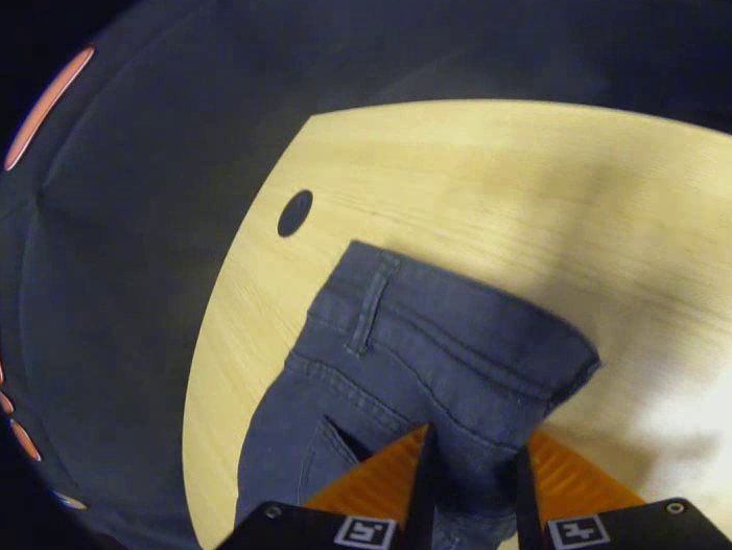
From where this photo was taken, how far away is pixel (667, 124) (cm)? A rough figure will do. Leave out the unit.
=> 12
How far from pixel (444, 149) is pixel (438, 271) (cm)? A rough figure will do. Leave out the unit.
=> 13
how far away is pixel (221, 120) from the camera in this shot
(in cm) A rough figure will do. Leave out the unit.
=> 36
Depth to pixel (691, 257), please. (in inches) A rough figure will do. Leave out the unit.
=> 4
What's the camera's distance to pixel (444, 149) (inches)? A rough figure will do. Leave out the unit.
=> 9
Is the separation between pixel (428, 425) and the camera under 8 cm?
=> No
